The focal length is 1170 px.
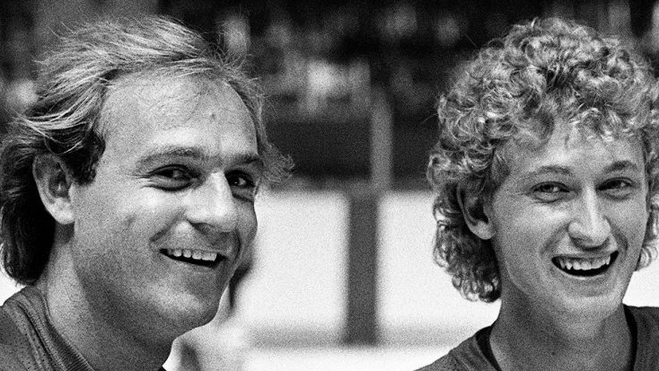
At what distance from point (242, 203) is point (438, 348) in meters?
4.29

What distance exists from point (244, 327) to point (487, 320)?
64.7 inches

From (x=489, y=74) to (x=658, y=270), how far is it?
4.01m

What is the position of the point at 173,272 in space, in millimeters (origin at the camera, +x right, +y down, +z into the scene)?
(-268, 150, 2008)

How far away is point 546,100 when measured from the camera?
6.98 ft

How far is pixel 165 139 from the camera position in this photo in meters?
2.01

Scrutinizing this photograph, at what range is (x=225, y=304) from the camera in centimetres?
475

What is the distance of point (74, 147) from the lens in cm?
206

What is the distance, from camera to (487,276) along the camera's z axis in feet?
7.83

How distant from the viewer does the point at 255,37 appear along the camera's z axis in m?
6.90

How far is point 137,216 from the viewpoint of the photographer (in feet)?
6.55

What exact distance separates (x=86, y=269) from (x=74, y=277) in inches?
1.6

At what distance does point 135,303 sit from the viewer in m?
2.02

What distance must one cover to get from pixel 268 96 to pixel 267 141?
210 millimetres

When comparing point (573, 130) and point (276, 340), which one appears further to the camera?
point (276, 340)

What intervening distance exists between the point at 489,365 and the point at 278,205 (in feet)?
14.3

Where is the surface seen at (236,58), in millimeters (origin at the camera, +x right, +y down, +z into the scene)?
(-181, -246, 2273)

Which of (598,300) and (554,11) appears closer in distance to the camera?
(598,300)

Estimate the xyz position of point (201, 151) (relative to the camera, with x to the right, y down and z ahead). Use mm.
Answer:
(-221, -59, 2016)

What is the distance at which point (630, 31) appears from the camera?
6.82 m
